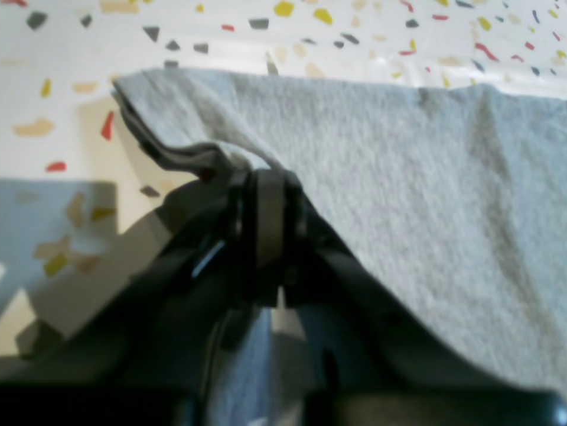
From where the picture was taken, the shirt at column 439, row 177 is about 17.6 centimetres away.
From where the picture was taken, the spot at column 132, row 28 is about 14.8 centimetres away.
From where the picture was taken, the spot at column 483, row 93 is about 20.4 centimetres away.
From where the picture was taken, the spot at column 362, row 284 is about 7.4 centimetres away.
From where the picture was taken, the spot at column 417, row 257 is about 15.8 centimetres away.
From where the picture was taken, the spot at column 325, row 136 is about 16.2 centimetres away.
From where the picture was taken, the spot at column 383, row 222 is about 15.9 centimetres away.
